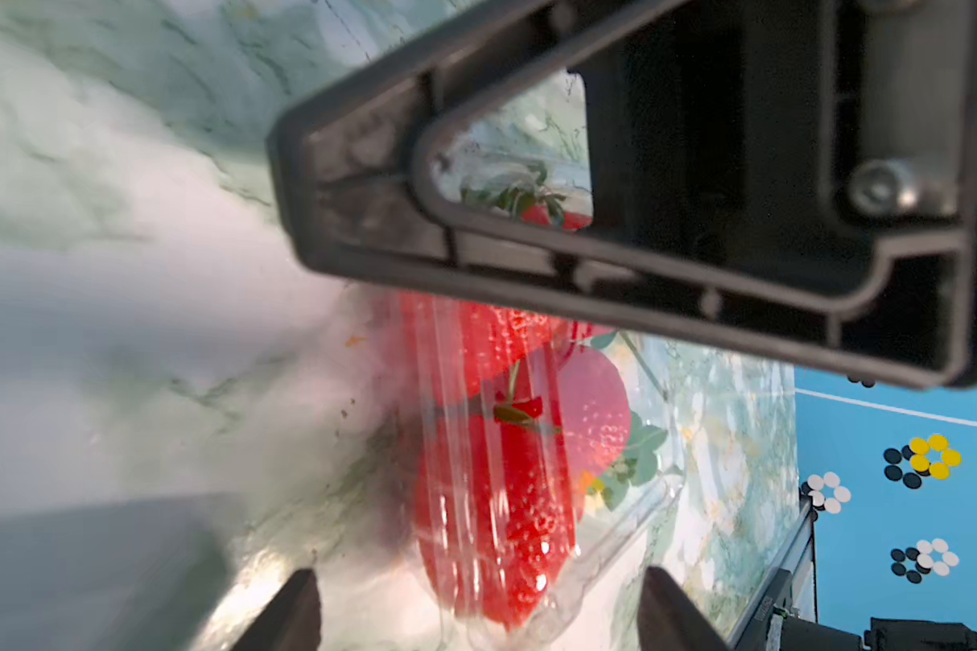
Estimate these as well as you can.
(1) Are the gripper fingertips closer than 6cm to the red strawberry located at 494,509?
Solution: Yes
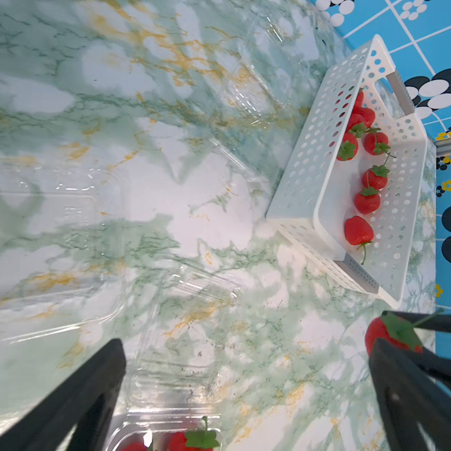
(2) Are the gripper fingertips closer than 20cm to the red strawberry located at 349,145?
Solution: No
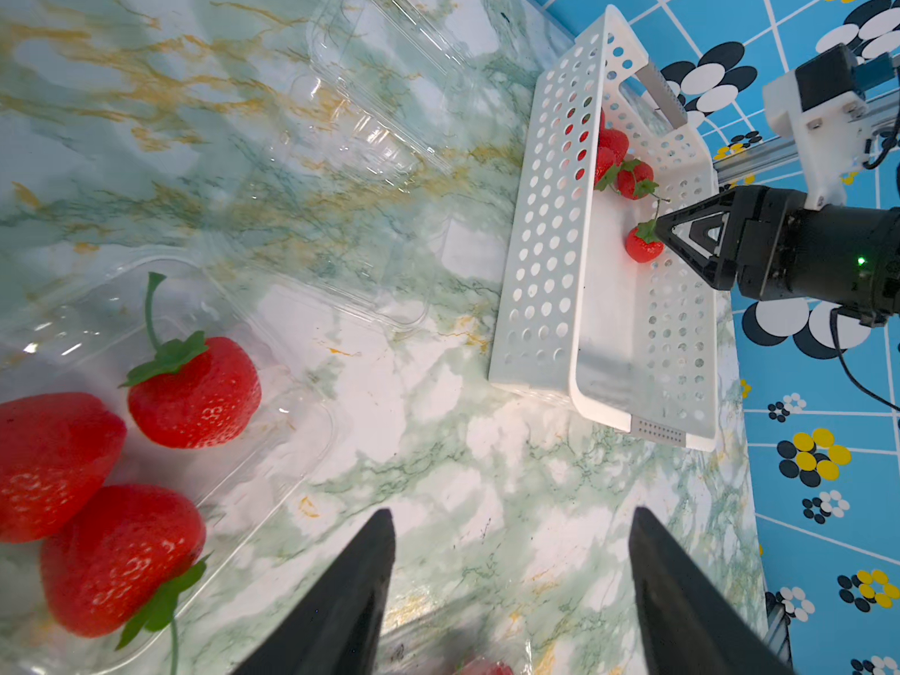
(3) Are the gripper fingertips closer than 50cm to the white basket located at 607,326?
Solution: Yes
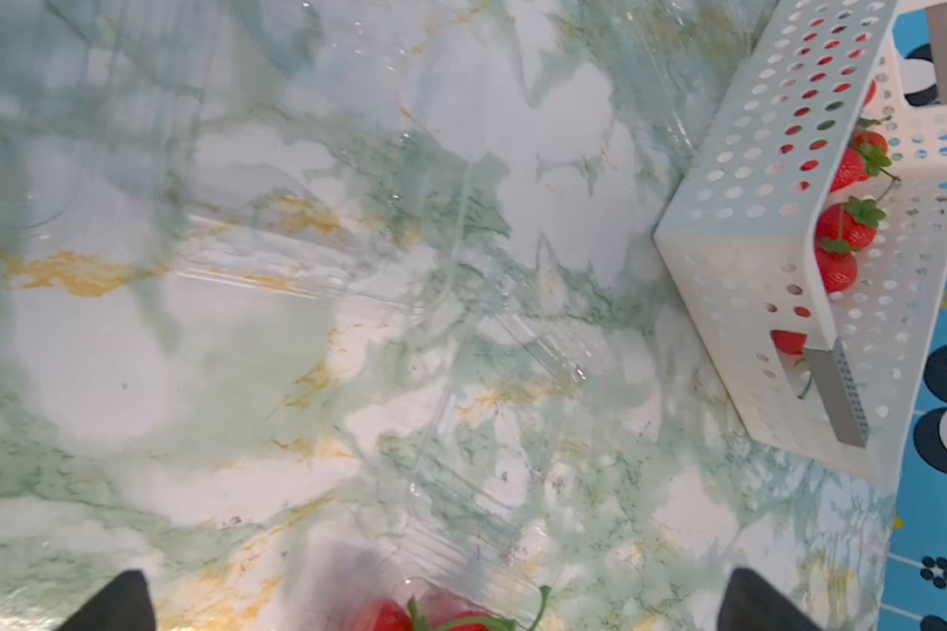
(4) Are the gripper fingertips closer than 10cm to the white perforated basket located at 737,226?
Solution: No
